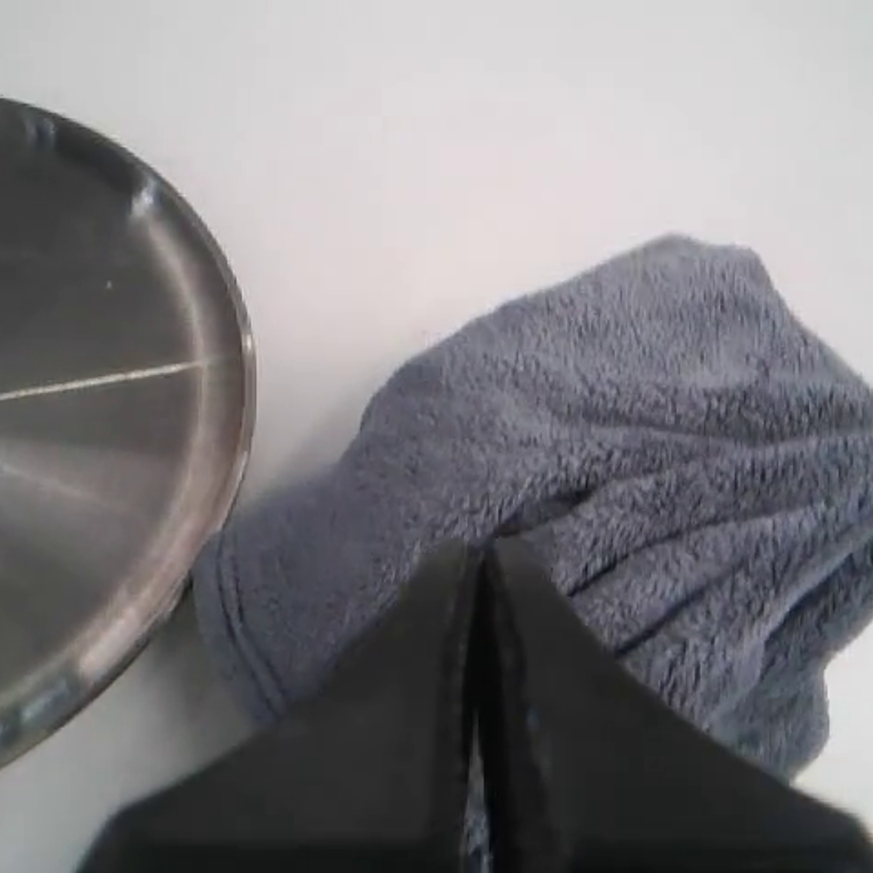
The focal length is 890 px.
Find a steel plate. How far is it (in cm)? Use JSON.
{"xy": [71, 337], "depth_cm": 32.8}
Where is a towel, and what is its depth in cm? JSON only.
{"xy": [721, 495], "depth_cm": 20.3}
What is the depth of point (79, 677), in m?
0.282
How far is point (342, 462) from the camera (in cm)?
24.7
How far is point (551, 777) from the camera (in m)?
0.062
